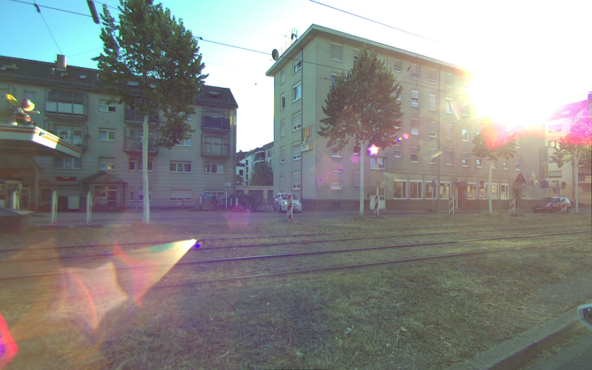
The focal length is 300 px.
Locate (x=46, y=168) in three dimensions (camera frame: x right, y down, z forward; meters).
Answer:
(-24.70, -1.75, 29.76)

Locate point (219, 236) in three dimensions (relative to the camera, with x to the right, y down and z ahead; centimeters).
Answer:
(-242, 146, 929)

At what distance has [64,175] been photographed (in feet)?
99.1

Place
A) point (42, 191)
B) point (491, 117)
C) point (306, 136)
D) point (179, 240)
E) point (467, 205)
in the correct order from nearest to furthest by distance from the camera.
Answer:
1. point (179, 240)
2. point (491, 117)
3. point (306, 136)
4. point (42, 191)
5. point (467, 205)

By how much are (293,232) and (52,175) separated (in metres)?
31.2

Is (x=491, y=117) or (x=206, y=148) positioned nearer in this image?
(x=491, y=117)

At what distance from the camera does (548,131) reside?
190 ft

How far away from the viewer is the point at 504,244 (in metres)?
8.61

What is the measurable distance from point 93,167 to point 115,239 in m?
28.0

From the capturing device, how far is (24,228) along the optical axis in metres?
9.17

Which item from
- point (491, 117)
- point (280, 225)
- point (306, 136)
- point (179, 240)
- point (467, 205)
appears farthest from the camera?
point (467, 205)

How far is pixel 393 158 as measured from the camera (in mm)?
29187

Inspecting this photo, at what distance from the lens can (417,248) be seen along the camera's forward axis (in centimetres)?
793

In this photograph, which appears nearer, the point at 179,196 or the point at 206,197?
the point at 206,197

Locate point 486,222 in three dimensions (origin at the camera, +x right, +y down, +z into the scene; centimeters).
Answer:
(946, 170, 1529)

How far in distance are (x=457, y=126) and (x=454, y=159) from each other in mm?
3522

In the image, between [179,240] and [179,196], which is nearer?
[179,240]

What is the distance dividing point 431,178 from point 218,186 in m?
23.4

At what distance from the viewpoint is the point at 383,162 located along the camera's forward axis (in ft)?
95.1

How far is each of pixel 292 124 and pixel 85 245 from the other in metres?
23.6

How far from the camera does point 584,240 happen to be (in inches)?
375

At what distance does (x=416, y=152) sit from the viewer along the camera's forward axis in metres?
30.7

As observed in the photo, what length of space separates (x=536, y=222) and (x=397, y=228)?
9094 millimetres
